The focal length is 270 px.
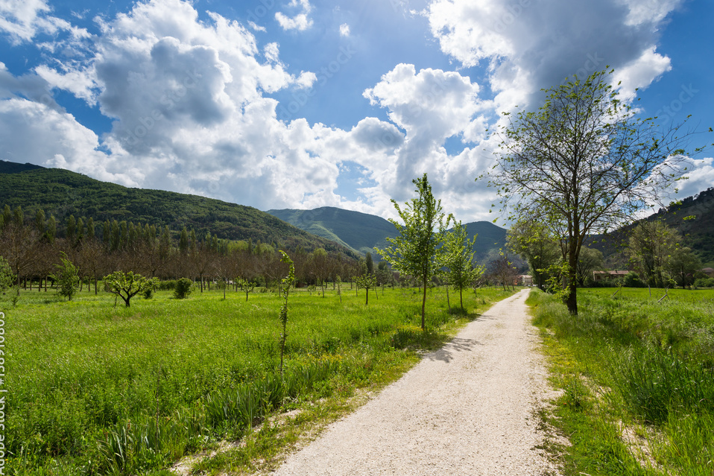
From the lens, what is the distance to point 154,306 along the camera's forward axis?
2280 cm

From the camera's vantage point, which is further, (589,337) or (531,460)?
(589,337)

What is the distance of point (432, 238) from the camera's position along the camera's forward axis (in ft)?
50.2

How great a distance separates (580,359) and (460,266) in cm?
1578

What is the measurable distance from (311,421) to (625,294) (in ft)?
151

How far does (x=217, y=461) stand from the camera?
4490 mm

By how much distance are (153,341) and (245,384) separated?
7.21 meters

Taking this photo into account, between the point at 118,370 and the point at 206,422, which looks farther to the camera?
the point at 118,370

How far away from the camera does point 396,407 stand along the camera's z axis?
6340 millimetres

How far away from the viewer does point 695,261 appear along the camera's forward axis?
55226mm

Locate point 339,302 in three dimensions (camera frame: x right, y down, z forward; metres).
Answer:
(-1.88, 6.99, 28.99)

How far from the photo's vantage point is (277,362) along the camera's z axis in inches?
344

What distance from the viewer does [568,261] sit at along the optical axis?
15998mm

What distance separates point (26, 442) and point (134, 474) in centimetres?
198

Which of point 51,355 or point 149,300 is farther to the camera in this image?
point 149,300

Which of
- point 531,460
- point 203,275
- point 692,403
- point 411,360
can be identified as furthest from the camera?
point 203,275

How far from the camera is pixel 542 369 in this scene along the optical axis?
8727 millimetres

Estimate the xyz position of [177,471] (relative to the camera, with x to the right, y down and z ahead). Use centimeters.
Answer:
(-289, 377, 434)

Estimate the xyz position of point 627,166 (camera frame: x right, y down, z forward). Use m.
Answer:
(12.18, -3.20, 12.34)

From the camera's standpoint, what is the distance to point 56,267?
1954 inches

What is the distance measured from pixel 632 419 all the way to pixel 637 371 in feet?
4.34

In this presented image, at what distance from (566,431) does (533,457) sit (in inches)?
52.7

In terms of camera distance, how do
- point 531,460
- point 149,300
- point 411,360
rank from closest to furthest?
point 531,460 < point 411,360 < point 149,300
